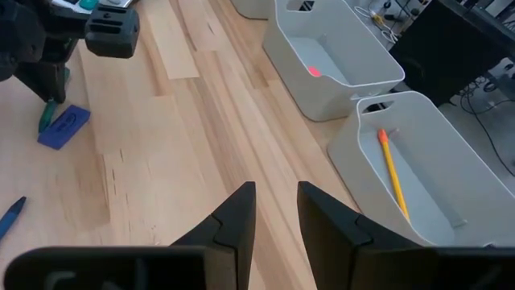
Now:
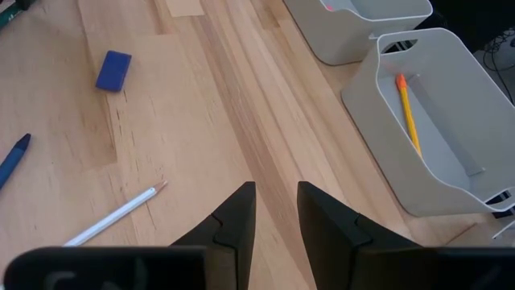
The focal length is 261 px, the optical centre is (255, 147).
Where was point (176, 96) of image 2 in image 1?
[171, 155]
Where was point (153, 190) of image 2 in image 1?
hidden
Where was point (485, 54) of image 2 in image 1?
[461, 99]
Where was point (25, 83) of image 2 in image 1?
[26, 146]
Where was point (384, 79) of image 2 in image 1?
[367, 134]
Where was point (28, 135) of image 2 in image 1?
[23, 198]
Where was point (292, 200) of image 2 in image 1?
[282, 258]
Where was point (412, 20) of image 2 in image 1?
[387, 84]
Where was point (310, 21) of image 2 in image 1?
[296, 82]
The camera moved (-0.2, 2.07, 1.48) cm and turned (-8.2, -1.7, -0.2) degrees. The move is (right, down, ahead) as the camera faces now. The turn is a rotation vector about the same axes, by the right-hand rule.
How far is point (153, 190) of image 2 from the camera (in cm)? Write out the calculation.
Match in image 1: hidden, so can't triangulate
Estimated depth ≈ 22.0 cm
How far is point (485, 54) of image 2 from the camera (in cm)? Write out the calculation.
Match in image 1: (461, 99)
Lens distortion: small
Corrected for the turn = (461, 99) rotated by (8.2, 1.7, 0.2) degrees = (482, 58)
Parallax in y = 58 − 54 = 4 px, too small to triangulate
Estimated depth ≈ 209.6 cm
